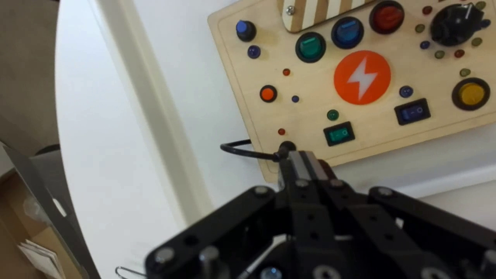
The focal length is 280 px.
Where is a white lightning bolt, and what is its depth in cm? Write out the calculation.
Position in the image: (360, 78)
Edge pixels: (353, 72), (370, 84)
Size in the image = sqrt((370 - 353)**2 + (84 - 72)**2) = 21 px
Actual size ~ 1.5 cm
Distance from the camera = focal length * actual size / size in the image = 280 * 1.5 / 21 = 20.0 cm
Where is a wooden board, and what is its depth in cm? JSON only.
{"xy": [422, 72], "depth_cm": 20.2}
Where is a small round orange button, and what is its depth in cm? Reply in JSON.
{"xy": [267, 91], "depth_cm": 22.6}
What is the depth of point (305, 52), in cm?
21.3
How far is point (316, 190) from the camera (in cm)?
12.6
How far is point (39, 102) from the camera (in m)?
1.206
